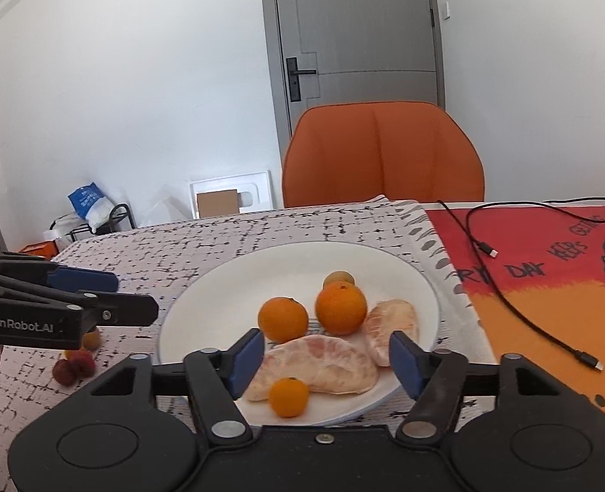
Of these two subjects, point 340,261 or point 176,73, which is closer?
point 340,261

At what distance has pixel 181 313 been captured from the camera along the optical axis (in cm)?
24.5

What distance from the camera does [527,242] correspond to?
0.342 meters

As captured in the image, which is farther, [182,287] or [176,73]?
[176,73]

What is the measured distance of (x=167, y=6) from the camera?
1303mm

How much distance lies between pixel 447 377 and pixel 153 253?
0.443 metres

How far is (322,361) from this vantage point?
198mm

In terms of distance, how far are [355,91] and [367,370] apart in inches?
61.97

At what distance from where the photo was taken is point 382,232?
39.5 cm

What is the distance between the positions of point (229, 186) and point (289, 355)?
64.19 inches

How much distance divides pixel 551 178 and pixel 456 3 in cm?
95.0

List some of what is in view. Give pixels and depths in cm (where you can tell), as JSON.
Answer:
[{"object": "small brownish fruit", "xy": [337, 277]}, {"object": "black cable", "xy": [509, 303]}, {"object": "white plate", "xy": [211, 301], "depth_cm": 27.2}, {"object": "small kumquat", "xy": [288, 396], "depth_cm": 17.0}, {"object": "orange chair", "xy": [381, 153], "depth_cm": 74.9}]

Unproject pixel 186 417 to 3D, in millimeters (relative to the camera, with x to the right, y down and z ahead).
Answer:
(-80, 114, 188)

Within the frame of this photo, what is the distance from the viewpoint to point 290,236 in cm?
41.4

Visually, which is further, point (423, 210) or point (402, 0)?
point (402, 0)

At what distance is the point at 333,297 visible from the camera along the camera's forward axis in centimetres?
23.2

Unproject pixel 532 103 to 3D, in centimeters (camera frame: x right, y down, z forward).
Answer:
(68.3, -44.1, 72.9)

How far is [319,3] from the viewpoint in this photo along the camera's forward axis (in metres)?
1.292
